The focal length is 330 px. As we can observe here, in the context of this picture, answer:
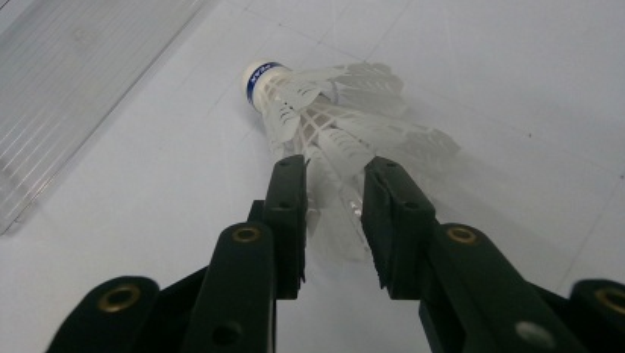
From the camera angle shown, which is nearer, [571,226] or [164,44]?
[571,226]

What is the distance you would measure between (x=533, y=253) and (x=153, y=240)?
6.77 inches

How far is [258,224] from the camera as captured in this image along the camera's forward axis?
76 millimetres

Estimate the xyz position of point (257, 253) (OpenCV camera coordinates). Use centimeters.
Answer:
(-1.1, 1.6, 6.6)

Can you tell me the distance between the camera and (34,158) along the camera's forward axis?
207 millimetres

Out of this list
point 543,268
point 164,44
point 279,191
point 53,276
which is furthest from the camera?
point 164,44

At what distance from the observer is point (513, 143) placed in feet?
0.469

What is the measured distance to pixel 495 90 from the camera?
15.2 cm

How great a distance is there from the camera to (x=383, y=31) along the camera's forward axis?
177 millimetres

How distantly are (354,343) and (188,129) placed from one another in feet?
0.455

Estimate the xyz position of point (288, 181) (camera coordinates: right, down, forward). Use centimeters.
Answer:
(-0.6, 0.1, 9.0)

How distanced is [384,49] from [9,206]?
24.0cm

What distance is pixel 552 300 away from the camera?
6.1cm

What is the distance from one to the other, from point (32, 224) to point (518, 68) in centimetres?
27.5

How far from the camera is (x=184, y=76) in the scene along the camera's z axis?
0.200 m

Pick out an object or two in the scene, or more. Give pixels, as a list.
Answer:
- shuttlecock (329, 123)

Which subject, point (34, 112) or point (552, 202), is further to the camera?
point (34, 112)

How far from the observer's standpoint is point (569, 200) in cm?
13.1
